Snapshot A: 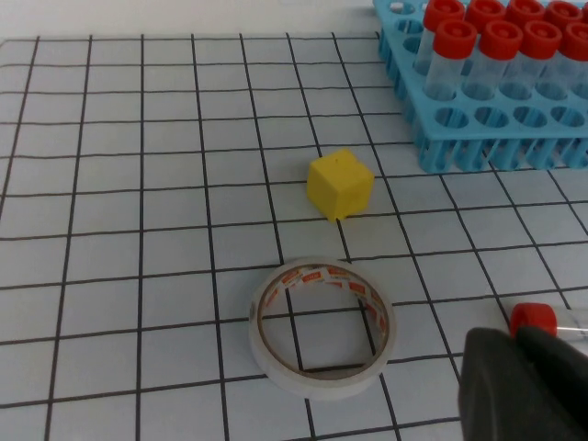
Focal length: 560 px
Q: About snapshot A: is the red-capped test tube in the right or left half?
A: Right.
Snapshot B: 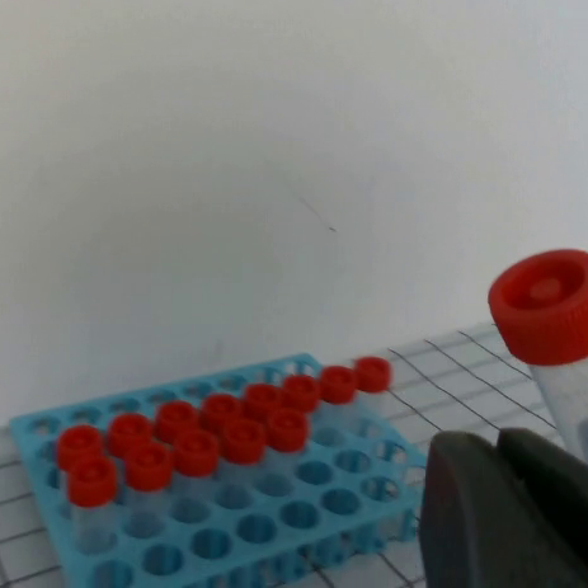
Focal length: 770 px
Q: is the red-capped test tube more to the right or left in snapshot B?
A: Left.
